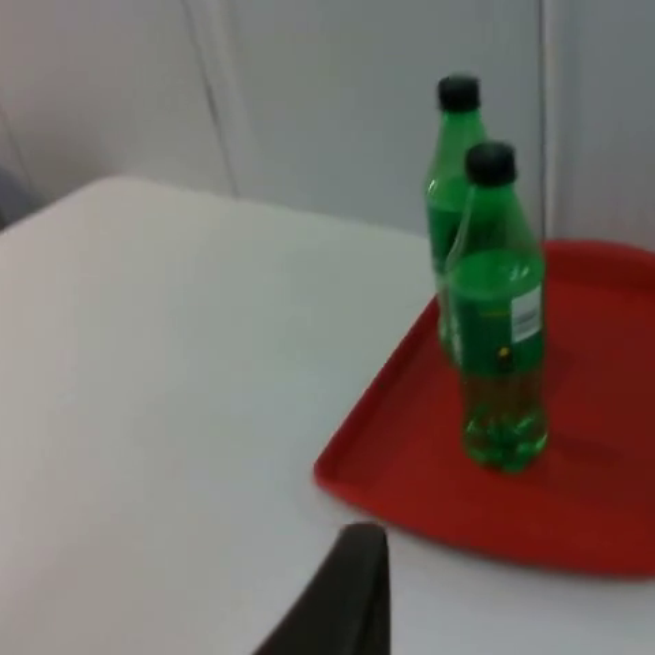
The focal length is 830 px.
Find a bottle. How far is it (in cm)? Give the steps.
Location: (496, 265)
Endpoints: (449, 307), (544, 306)
Size in the image = √((544 - 449)² + (307 - 306)²) = 95 px
Actual size ≈ 5.9 cm
Depth = focal length · actual size / size in the image = 830 · 5.9 / 95 = 51.5 cm
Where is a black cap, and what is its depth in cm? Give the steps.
Location: (491, 157)
Endpoints: (466, 163), (515, 163)
Size in the image = 515 - 466 = 49 px
Actual size ≈ 2.9 cm
Depth = focal length · actual size / size in the image = 830 · 2.9 / 49 = 49.1 cm
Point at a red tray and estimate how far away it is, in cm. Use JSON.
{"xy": [640, 321], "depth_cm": 72.8}
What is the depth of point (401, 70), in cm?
79.6
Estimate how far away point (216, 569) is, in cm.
55.2
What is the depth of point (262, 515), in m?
0.587
